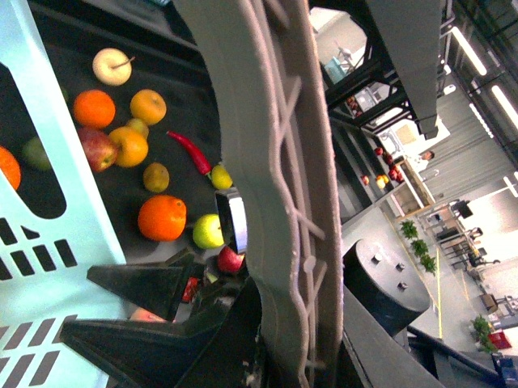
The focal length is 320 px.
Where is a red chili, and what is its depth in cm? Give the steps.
Pixel: (198, 158)
Endpoints: (174, 131), (210, 172)
Apparent size = √((210 − 174)² + (172 − 131)²) = 55 px
Physical size ≈ 14.2 cm
Distance from the camera = focal length × physical size ÷ apparent size = 320 × 14.2 ÷ 55 = 82.6 cm
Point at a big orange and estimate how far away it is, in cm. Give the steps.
Pixel: (163, 214)
Endpoints: (138, 214), (185, 221)
Apparent size = √((185 − 138)² + (221 − 214)²) = 48 px
Physical size ≈ 9.1 cm
Distance from the camera = focal length × physical size ÷ apparent size = 320 × 9.1 ÷ 48 = 60.7 cm
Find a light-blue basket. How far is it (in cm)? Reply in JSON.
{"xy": [73, 234], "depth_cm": 21.2}
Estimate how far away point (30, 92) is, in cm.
18.2
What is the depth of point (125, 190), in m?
0.65
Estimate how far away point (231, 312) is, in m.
0.07
